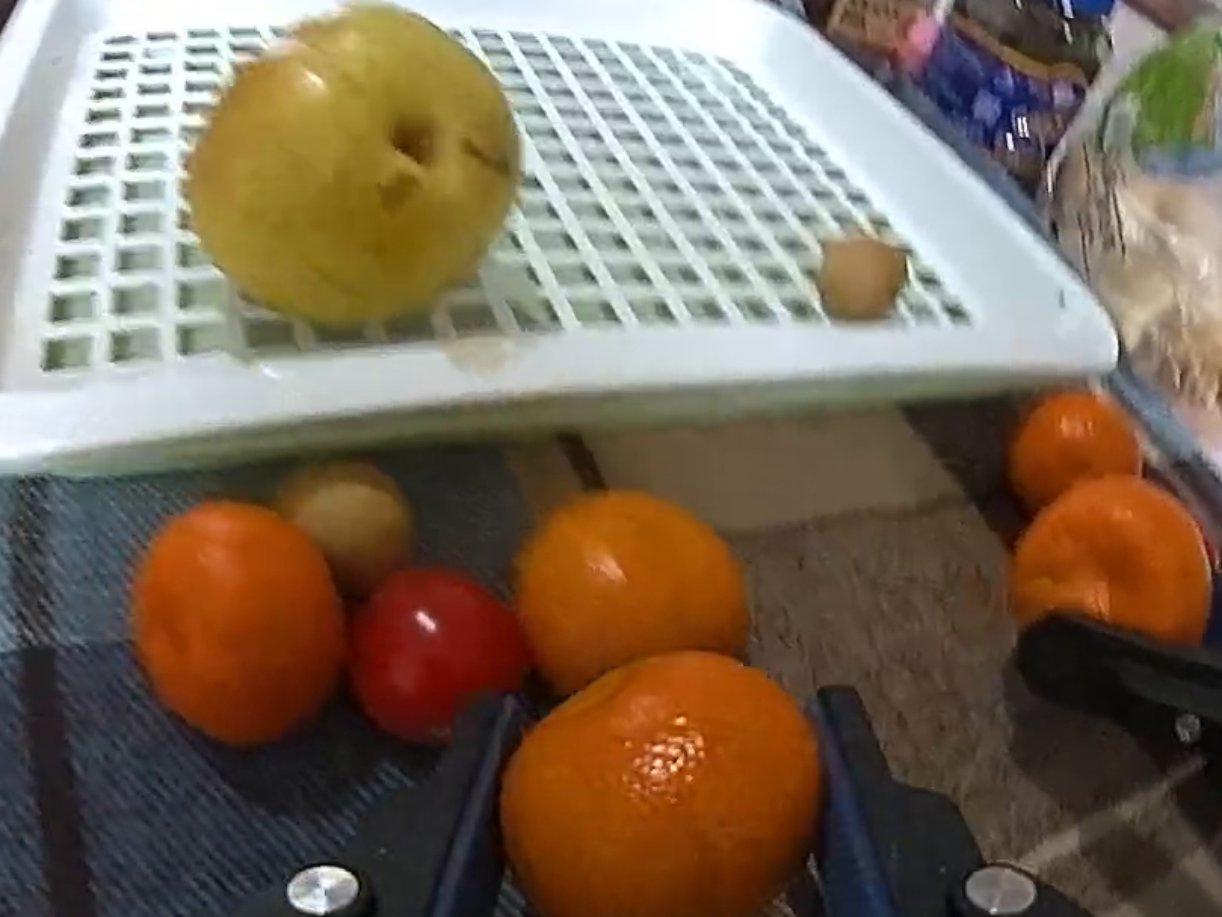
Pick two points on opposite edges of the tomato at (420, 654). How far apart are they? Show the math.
Actual span ~ 2.9 cm
Edge pixels: (355, 700), (502, 599)
Apparent span = sqrt((502 - 355)**2 + (700 - 599)**2) = 178 px
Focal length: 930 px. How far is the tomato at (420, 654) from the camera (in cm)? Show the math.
Depth = focal length * actual span / apparent span = 930 * 2.9 / 178 = 15.2 cm
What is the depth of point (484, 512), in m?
0.188
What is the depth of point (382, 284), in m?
0.170
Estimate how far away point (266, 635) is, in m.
0.126
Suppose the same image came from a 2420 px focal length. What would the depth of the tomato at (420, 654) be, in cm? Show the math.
Depth = focal length * actual span / apparent span = 2420 * 2.9 / 178 = 39.4 cm
